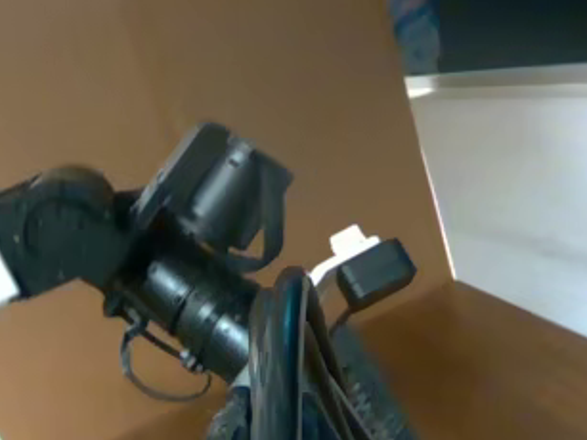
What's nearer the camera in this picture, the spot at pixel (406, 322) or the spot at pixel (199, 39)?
the spot at pixel (199, 39)

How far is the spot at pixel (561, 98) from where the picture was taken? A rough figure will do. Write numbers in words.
seventy-nine centimetres

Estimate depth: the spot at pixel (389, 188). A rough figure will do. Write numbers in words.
one hundred eleven centimetres

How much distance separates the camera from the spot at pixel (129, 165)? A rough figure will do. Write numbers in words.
ninety-three centimetres

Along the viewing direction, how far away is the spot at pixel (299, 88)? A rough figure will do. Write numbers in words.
one hundred one centimetres

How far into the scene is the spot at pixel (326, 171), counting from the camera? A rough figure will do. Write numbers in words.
one hundred six centimetres

